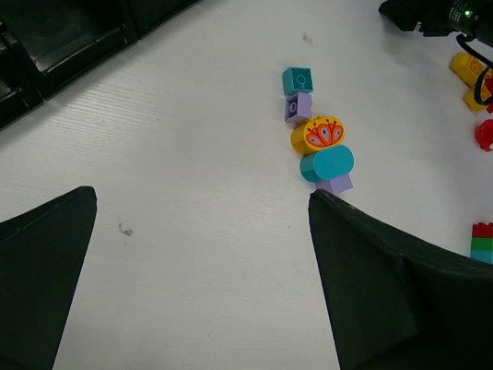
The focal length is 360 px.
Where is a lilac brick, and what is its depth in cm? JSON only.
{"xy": [299, 104], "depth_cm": 44.7}
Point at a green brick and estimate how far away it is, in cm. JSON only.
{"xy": [486, 244], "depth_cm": 52.3}
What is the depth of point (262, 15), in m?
0.489
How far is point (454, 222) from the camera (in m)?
0.538
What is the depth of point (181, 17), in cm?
44.8
